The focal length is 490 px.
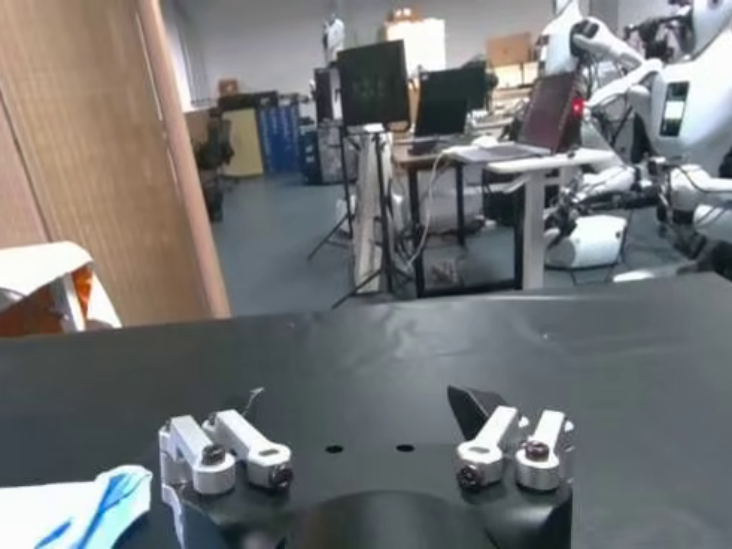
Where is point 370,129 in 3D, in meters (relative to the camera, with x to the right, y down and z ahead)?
(0.016, -0.710, 2.418)

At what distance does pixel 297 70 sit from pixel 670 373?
6.766m

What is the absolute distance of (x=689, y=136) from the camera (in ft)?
5.138

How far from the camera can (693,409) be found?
389 mm

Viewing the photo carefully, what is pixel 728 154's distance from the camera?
1.549 metres

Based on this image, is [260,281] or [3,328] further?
[260,281]

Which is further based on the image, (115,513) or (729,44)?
(729,44)

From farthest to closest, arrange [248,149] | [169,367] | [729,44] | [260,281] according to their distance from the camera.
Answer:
[248,149] > [260,281] > [729,44] > [169,367]

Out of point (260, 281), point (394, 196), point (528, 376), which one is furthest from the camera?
point (260, 281)

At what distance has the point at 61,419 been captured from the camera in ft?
1.477

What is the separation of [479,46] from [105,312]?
21.631 feet

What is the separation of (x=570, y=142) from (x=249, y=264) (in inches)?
98.56

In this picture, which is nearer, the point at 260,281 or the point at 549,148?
the point at 549,148

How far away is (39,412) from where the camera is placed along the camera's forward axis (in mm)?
465

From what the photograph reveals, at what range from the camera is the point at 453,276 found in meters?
2.870

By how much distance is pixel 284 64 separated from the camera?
252.91 inches

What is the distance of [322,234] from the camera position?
159.83 inches

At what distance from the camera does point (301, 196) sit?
18.168 ft

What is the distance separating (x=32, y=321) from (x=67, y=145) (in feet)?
2.591

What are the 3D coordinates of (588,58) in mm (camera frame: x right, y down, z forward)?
(1115, -1086, 2551)

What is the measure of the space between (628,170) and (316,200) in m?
3.709

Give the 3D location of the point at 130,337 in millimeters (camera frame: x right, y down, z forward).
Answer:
(-302, 81, 607)

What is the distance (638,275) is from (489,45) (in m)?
5.623
